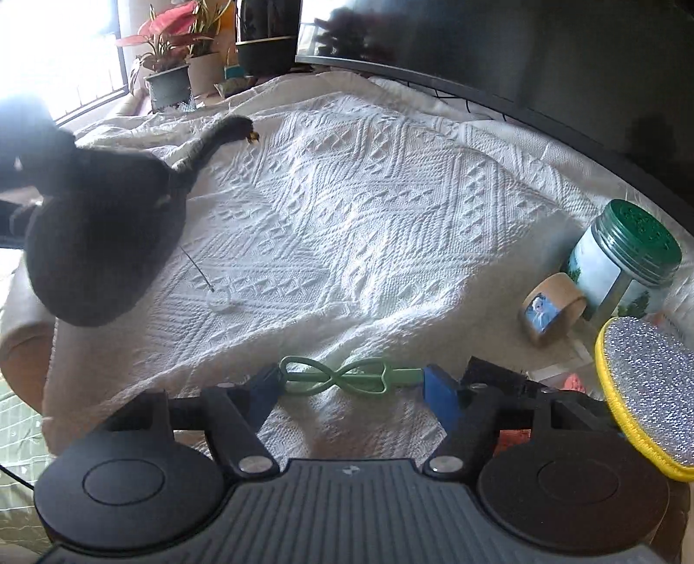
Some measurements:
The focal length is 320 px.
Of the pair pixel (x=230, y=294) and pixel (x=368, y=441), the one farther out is pixel (x=230, y=294).
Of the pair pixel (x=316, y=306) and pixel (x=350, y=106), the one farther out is pixel (x=350, y=106).
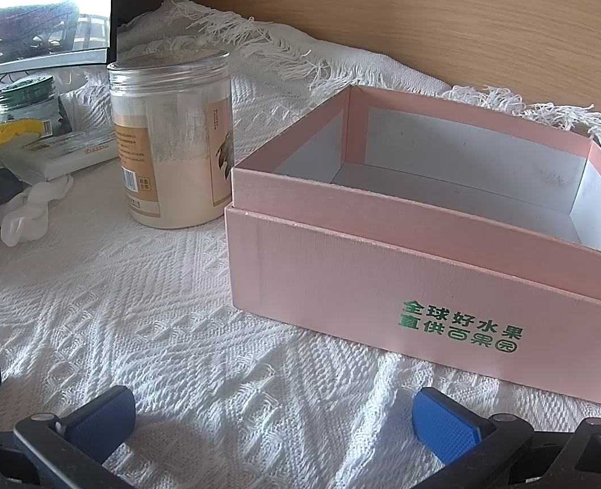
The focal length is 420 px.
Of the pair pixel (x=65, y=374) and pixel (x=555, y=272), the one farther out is pixel (x=65, y=374).
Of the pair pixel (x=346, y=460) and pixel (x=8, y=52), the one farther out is pixel (x=8, y=52).
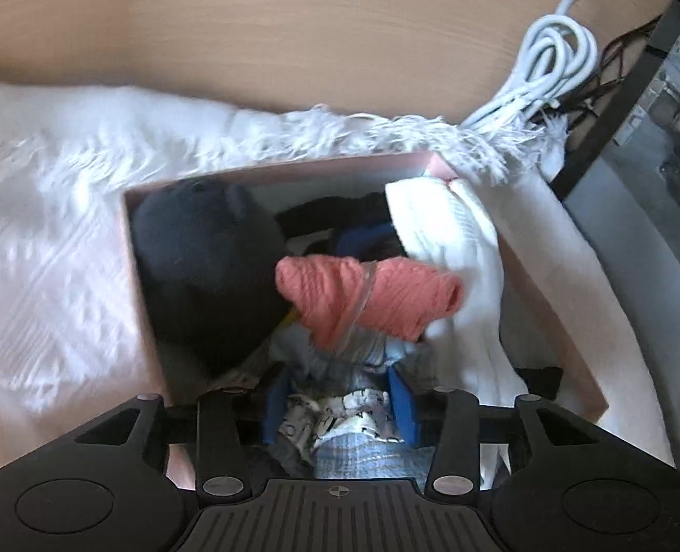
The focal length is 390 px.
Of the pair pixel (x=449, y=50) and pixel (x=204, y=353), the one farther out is pixel (x=449, y=50).
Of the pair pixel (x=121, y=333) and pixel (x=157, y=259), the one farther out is pixel (x=121, y=333).
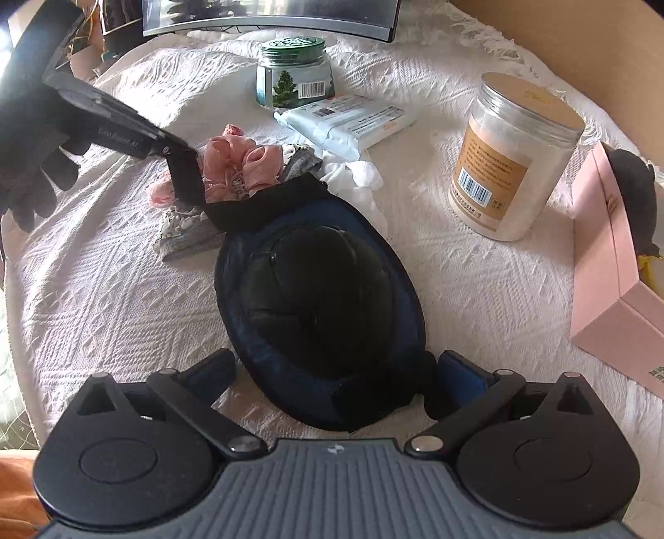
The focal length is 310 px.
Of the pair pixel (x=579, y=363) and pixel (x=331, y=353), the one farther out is pixel (x=579, y=363).
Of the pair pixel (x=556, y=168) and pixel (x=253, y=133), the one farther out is pixel (x=253, y=133).
